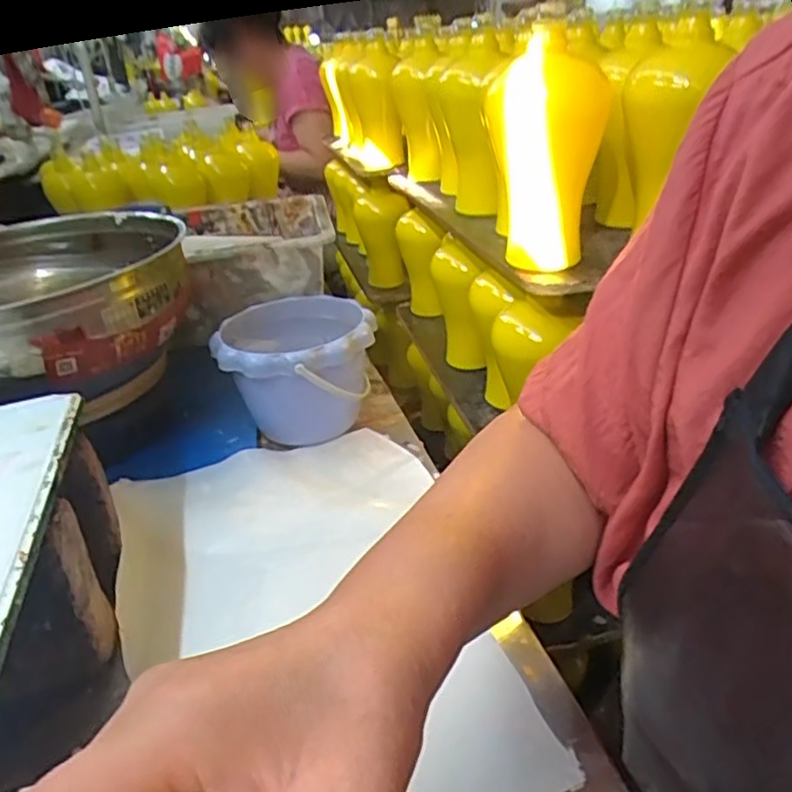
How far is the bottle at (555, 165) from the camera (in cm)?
59.2
